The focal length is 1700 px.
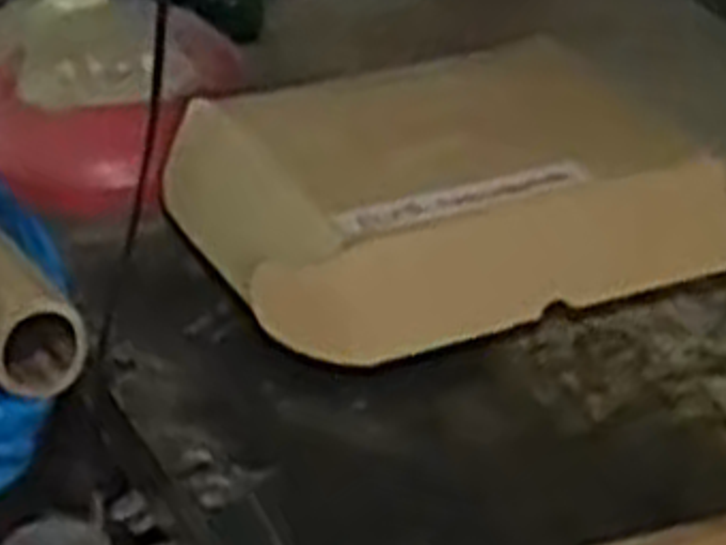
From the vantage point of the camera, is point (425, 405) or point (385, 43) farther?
point (385, 43)

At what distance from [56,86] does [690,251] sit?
0.43m

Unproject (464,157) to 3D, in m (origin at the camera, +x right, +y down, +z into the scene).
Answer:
(0.063, -0.071, 1.053)

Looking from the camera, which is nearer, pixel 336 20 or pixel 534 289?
pixel 534 289

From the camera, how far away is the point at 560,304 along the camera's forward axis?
101.7cm

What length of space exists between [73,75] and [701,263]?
42.6cm

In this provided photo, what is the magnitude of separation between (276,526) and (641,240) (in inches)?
11.65

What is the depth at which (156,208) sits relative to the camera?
3.614 ft

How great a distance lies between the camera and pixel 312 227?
0.94 metres

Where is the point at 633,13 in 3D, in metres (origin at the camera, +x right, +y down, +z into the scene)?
(0.236, -0.225, 1.485)

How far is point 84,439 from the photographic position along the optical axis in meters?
1.49

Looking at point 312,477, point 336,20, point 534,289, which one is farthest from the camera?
point 336,20

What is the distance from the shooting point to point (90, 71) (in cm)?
112.8

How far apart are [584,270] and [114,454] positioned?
62.3 cm

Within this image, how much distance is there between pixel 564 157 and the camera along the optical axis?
1067mm

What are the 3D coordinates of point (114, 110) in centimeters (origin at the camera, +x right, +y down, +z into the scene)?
(-16.6, -10.8, 113.4)

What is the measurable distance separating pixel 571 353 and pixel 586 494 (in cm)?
14.5

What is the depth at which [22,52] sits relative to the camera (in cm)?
113.8

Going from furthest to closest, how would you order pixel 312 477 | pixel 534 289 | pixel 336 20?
pixel 336 20, pixel 534 289, pixel 312 477

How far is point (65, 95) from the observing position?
1.13m

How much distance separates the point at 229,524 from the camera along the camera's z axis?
86.3 cm

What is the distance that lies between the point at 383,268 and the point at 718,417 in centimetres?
20.5

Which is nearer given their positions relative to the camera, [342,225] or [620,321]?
[342,225]
